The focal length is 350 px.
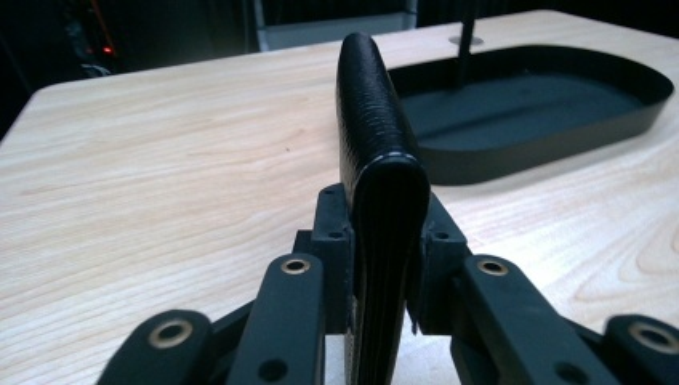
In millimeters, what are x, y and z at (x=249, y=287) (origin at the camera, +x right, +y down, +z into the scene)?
(-47, 51, 183)

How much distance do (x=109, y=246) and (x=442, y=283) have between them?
20.8cm

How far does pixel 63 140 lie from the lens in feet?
1.01

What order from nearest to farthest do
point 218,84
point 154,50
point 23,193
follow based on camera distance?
point 23,193, point 218,84, point 154,50

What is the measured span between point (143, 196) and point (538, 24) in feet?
2.05

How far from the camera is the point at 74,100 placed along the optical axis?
37.2cm

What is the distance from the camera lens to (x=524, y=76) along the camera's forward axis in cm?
38.6

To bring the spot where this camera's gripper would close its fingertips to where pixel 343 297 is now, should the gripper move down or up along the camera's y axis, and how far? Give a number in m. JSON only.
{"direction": "down", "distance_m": 0.017}

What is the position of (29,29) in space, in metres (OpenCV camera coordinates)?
(-1.085, -0.571, 1.213)

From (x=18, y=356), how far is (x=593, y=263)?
0.29 m

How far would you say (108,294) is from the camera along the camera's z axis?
18.1cm

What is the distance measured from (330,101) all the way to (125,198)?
20.6cm

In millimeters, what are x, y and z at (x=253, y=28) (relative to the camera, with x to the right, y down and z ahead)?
(-380, -738, 1553)

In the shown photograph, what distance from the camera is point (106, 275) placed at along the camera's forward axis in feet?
0.63

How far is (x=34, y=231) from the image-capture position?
218 mm

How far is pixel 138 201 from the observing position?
240mm

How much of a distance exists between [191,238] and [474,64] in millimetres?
327

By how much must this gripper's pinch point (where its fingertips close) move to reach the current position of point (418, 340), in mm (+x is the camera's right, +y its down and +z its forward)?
(26, 62, 47)

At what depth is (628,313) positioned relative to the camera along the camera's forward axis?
16.6cm

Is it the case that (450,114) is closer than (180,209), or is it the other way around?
(180,209)

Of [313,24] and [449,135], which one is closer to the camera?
[449,135]

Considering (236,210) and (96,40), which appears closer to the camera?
(236,210)

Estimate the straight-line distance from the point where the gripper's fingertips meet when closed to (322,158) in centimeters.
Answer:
16.9

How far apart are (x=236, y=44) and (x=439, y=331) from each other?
1.90 meters

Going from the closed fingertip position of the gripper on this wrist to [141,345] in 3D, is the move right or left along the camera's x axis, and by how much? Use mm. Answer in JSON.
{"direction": "left", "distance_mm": 41}

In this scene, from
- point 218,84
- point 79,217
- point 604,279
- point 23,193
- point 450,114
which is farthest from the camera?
point 218,84

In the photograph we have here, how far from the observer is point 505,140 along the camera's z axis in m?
0.29
